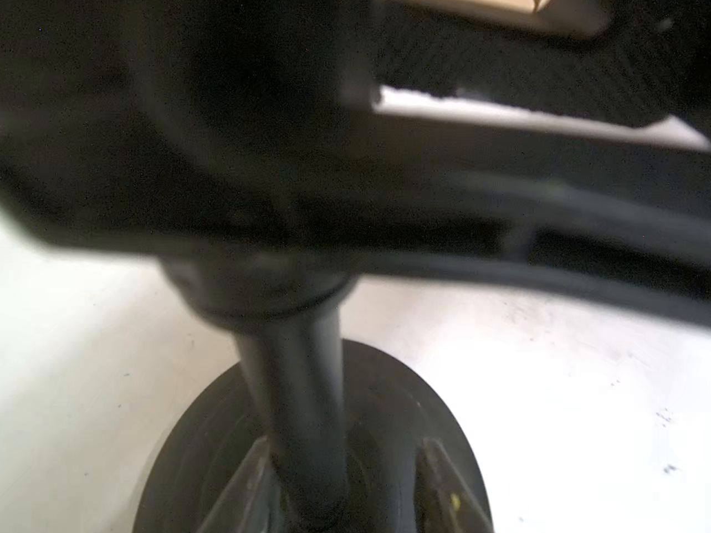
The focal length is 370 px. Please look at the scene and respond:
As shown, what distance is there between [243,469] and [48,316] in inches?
5.74

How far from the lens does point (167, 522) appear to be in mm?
118

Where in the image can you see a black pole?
(296,405)

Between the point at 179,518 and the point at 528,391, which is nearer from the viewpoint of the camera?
the point at 179,518

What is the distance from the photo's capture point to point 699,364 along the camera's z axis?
17.7 centimetres

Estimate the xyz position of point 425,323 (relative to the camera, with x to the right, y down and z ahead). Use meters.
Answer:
(0.034, 0.025, 0.180)

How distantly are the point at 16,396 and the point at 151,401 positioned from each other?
52mm

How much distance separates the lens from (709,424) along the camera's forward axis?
16.0 cm

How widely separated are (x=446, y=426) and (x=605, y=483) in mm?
61

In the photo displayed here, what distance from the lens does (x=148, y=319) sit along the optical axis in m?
0.170

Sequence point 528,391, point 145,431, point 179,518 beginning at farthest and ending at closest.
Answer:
point 528,391 → point 145,431 → point 179,518

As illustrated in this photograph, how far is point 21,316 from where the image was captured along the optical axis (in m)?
0.166

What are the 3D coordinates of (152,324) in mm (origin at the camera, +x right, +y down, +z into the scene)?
(-93, 24, 169)

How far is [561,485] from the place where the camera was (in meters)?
0.142

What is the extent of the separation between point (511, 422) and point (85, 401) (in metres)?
0.170

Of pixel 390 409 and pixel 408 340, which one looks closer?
pixel 390 409

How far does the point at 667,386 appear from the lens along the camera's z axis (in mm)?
170

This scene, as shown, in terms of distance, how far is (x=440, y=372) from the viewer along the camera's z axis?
0.165m
